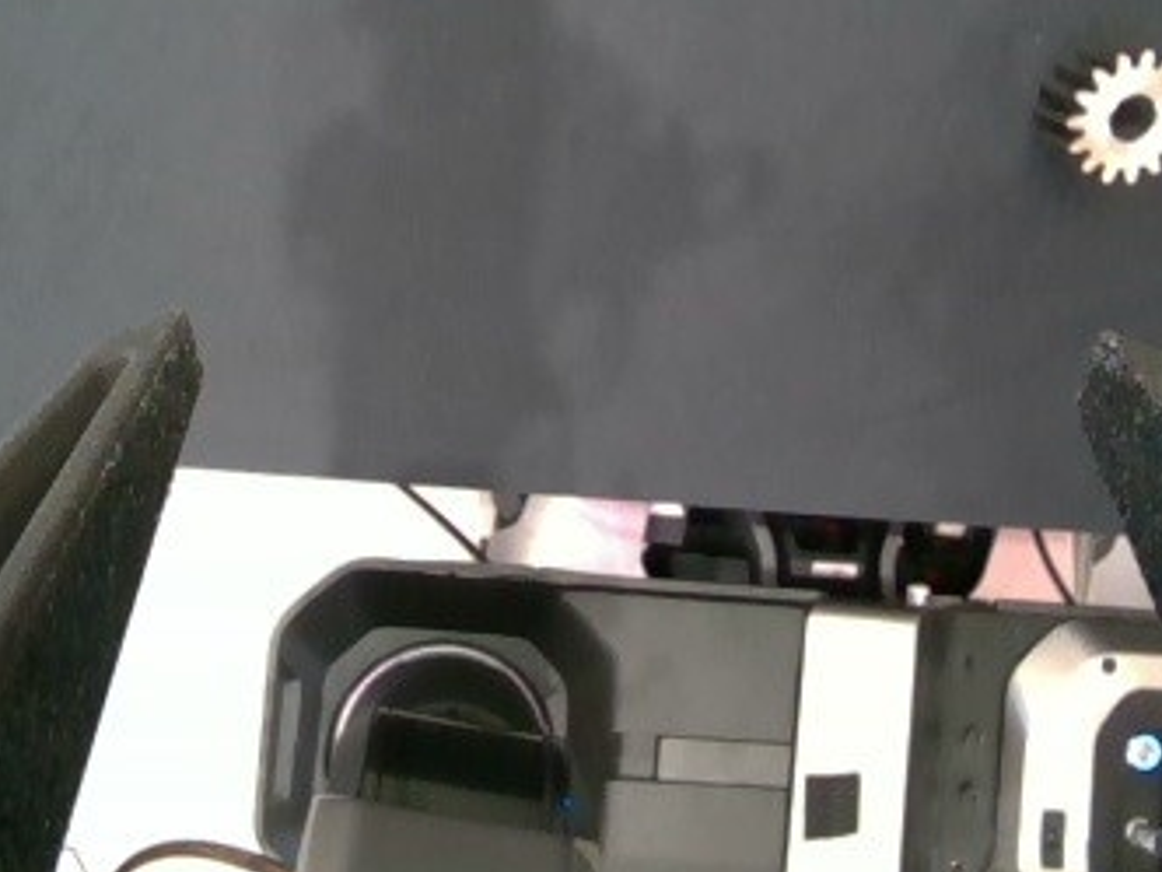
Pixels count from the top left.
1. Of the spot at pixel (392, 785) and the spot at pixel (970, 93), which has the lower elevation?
It's the spot at pixel (970, 93).
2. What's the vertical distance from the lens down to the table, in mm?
The camera is at 381 mm.
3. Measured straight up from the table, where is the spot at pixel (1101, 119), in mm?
Its height is 25 mm.
